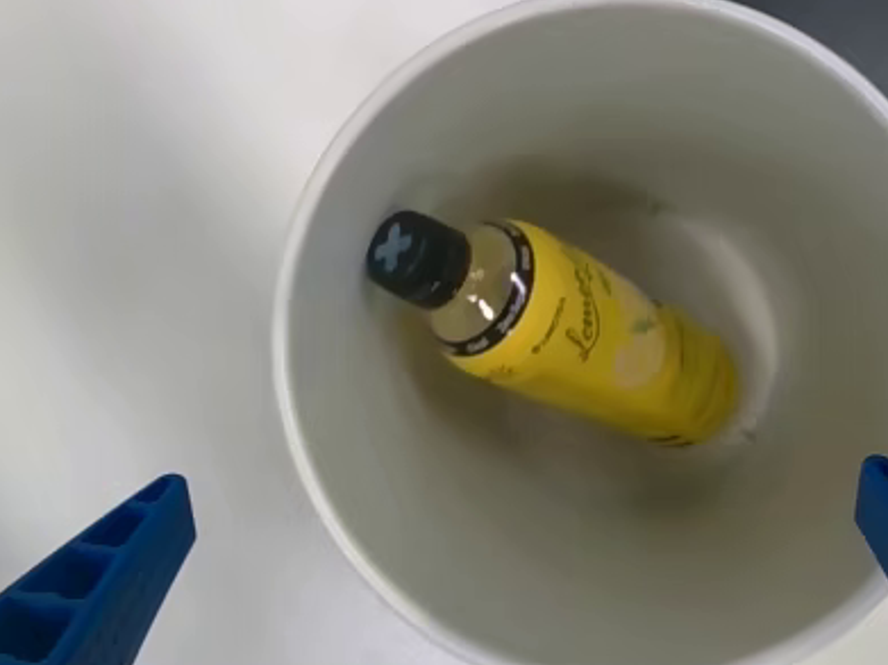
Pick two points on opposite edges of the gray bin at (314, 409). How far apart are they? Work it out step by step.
Actual size ≈ 20.7 cm
Opposite edges: (430, 633), (823, 50)
Apparent size = √((823 − 430)² + (633 − 50)²) = 703 px
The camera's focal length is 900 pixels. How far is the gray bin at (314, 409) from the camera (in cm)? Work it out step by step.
Depth = focal length × actual size / apparent size = 900 × 20.7 / 703 = 26.5 cm
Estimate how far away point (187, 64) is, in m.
0.558
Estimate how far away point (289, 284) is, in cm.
28.0
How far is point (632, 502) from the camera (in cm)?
43.7
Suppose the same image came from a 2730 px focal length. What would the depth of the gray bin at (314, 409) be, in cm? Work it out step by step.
Depth = focal length × actual size / apparent size = 2730 × 20.7 / 703 = 80.4 cm
